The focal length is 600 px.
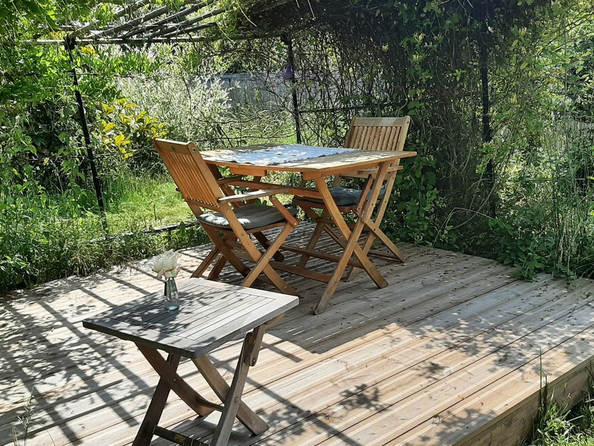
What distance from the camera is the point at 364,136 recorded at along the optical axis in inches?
196

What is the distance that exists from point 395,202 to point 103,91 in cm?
264

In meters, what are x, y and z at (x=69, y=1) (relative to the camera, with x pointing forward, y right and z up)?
(3.62, -1.35, 1.31)

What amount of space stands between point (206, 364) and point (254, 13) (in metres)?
4.57

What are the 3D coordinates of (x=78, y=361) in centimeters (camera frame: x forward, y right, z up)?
(325, -120, -76)

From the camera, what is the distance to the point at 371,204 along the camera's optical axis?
4091 mm

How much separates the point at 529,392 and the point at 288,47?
4.79 metres

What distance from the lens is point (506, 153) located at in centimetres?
477

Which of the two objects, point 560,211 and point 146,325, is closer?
point 146,325

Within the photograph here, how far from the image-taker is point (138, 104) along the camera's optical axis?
334 inches

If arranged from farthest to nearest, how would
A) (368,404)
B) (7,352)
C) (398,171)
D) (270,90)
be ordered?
(270,90), (398,171), (7,352), (368,404)

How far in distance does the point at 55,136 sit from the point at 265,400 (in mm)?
5721

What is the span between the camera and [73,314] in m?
4.00

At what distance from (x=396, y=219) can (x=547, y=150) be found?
4.47 ft

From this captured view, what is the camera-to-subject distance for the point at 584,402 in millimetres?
2962

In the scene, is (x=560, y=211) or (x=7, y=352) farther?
(x=560, y=211)

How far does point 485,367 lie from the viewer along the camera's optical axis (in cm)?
291

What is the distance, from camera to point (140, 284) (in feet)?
14.9

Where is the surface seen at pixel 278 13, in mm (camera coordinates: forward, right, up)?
(5990, -186, 2053)

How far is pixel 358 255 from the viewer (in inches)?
160

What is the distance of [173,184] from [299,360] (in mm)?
5024

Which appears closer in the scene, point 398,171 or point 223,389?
point 223,389

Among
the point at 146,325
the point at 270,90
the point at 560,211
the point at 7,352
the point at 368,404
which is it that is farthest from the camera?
the point at 270,90
